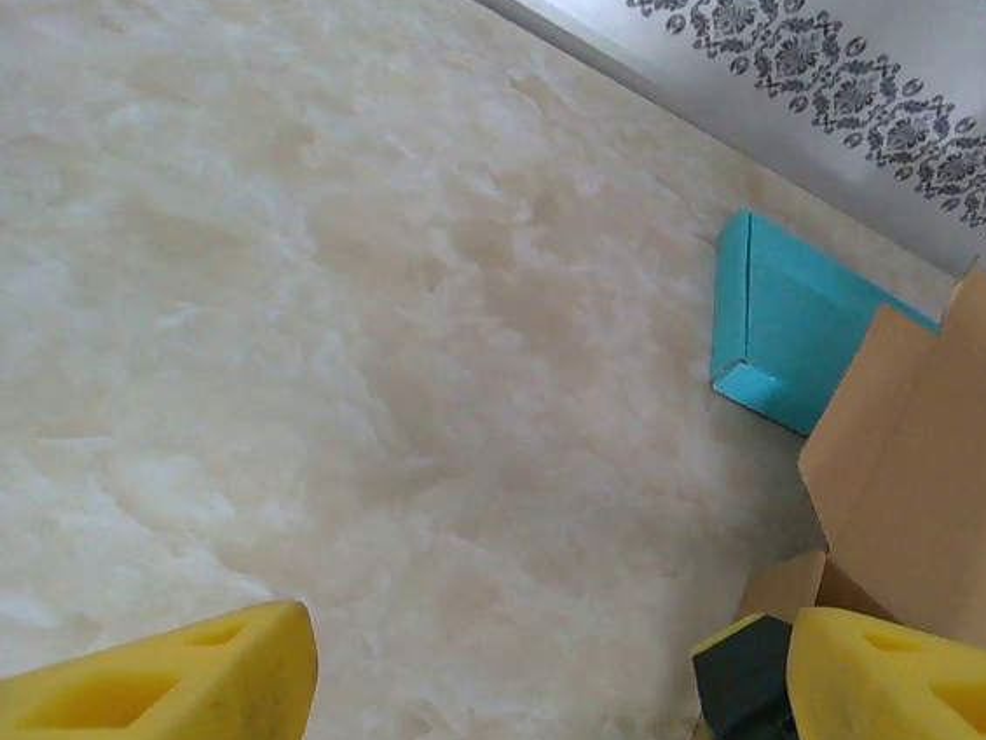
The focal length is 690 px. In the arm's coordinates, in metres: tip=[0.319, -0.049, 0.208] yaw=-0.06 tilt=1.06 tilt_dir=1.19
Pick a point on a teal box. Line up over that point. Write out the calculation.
Teal box: at (786, 323)
Where the gripper would land: (281, 722)
Error right in the picture: about 0.252 m
Error up in the picture: about 0.236 m
Picture right, in the arm's axes = (cos(yaw), sin(yaw)) = (cos(-0.06), sin(-0.06)) = (0.998, -0.060)
Picture up, in the arm's axes = (-sin(yaw), cos(yaw)) = (0.060, 0.998)
Move = error right * picture right + error up * picture up = 0.252 * (0.998, -0.060) + 0.236 * (0.060, 0.998) = (0.266, 0.220) m
Goal = tip + move = (0.319, -0.049) + (0.266, 0.220) = (0.585, 0.171) m
Length of the move = sqrt(0.266^2 + 0.220^2) = 0.345 m
Lined up to begin with (within 0.02 m)? 0.345 >= 0.02, so no
